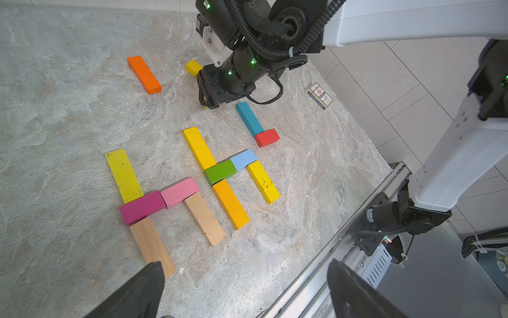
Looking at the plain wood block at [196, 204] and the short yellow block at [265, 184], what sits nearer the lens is the plain wood block.
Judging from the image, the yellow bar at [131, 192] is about 86 millimetres long.
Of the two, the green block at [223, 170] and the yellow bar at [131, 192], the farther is the green block.
